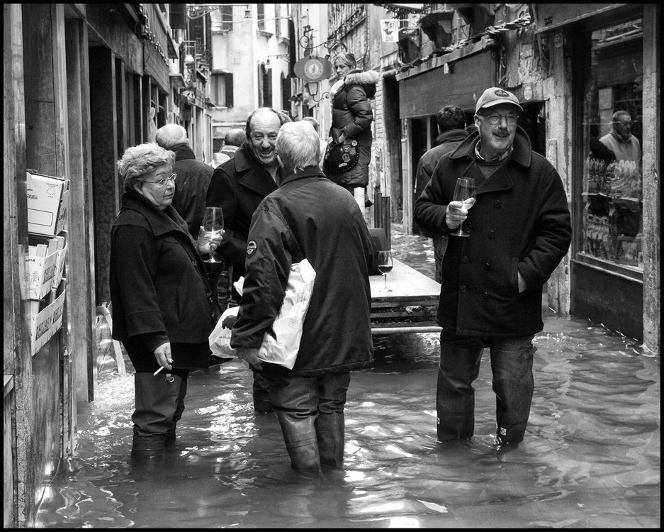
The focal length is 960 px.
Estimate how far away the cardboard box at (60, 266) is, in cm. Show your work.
Opposite edges: (63, 247), (55, 289)
Physical span ~ 20.3 cm
Apparent span = sqrt((63 - 55)**2 + (289 - 247)**2) = 43 px
Depth = focal length * physical span / apparent span = 960 * 20.3 / 43 = 453.2 cm
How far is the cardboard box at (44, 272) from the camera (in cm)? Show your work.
Opposite edges: (57, 251), (28, 298)
Physical span ~ 23.0 cm
Apparent span = sqrt((57 - 28)**2 + (298 - 251)**2) = 55 px
Depth = focal length * physical span / apparent span = 960 * 23.0 / 55 = 401.5 cm
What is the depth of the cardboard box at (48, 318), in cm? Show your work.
Opposite edges: (63, 288), (32, 356)
Physical span ~ 33.9 cm
Apparent span = sqrt((63 - 32)**2 + (356 - 288)**2) = 75 px
Depth = focal length * physical span / apparent span = 960 * 33.9 / 75 = 433.9 cm
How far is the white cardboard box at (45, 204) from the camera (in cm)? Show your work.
Opposite edges: (47, 175), (47, 236)
Physical span ~ 27.8 cm
Apparent span = 236 - 175 = 61 px
Depth = focal length * physical span / apparent span = 960 * 27.8 / 61 = 437.5 cm
